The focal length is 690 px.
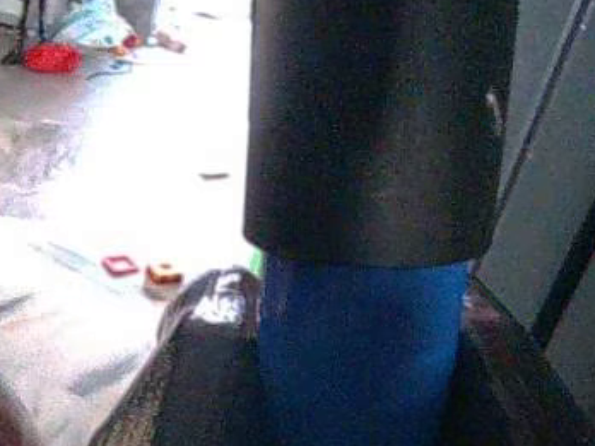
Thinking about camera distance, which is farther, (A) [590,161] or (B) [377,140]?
(A) [590,161]

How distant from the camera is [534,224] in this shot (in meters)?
0.47

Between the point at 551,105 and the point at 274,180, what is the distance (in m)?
0.41

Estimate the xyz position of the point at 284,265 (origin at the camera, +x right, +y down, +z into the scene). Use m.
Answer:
(-0.001, 0.004, 0.063)

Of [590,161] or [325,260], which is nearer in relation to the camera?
[325,260]

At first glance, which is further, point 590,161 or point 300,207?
point 590,161

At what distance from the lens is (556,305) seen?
0.51 metres

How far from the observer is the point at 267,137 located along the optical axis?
62mm

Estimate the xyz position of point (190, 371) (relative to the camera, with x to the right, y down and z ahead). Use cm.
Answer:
(-1.0, 1.4, 6.5)

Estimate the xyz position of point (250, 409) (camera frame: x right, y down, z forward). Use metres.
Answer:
(-0.004, 0.017, 0.063)

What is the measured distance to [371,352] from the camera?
62 mm

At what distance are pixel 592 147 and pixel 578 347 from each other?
0.466 feet

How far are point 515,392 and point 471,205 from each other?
1.8 centimetres

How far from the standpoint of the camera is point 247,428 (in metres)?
0.06

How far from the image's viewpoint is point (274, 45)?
0.201 feet

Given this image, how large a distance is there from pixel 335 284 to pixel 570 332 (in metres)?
0.48

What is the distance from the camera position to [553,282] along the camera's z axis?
49.8 centimetres

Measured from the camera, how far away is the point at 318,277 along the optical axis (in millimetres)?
61

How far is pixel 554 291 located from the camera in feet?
1.65

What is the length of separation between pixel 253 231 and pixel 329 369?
14 mm

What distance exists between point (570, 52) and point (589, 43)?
0.01 m
